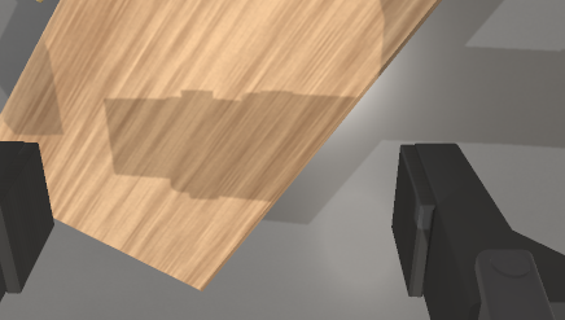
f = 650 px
**Farther one, the point at (44,312) or the block at (222,30)? Tell me briefly.**
The more distant is the point at (44,312).

**What is the distance between the camera and the point at (534,135)? Tell me briefly.**
It's 6.5 inches away.

**At what distance from the camera does the point at (110,43) appear? Tell me briefly.**
I'd estimate 4.7 inches.

**What's the range from the camera to the point at (206,167)? Tell me briefly.**
Close to 5.3 inches.

**Could you estimate how far the point at (71,218) is from the camera? Tell me briefly.**
It's roughly 5.6 inches from the lens.

**Give the depth of the point at (74,268) relative to the camera. Tell me briefly.**
The depth is 7.5 inches.

**Compute the depth of the point at (83,266) in camera coordinates. Tell me briefly.**
The depth is 7.5 inches.

